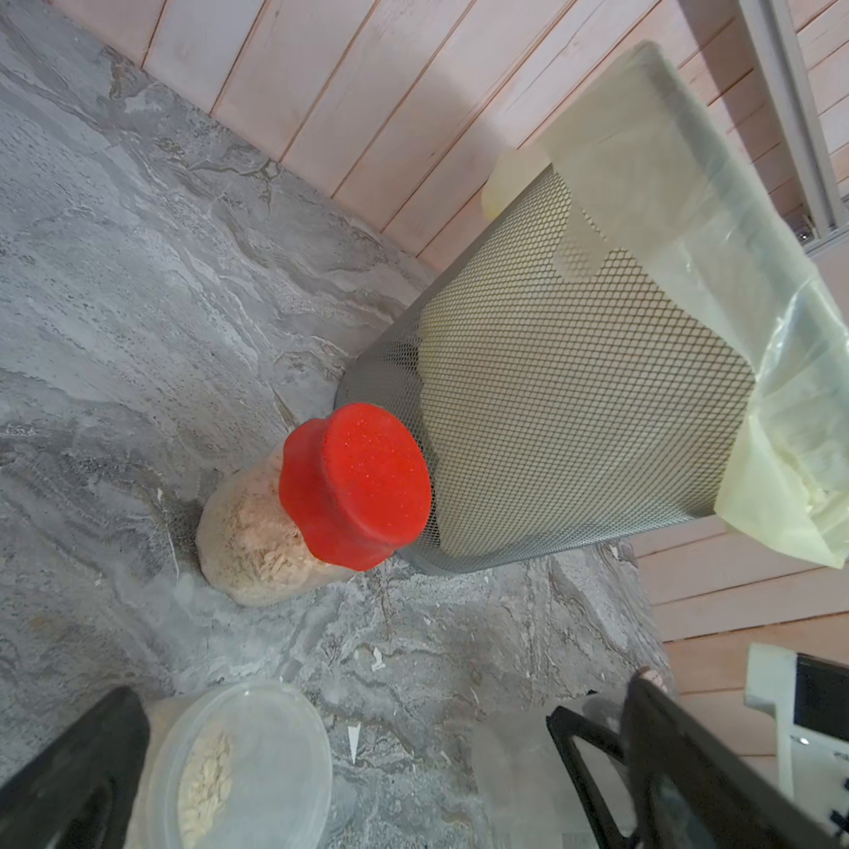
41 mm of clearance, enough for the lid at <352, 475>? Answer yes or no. No
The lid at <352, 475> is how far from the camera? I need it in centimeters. 20 cm
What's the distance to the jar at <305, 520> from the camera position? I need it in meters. 0.20 m
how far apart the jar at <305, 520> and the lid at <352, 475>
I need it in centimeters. 3 cm
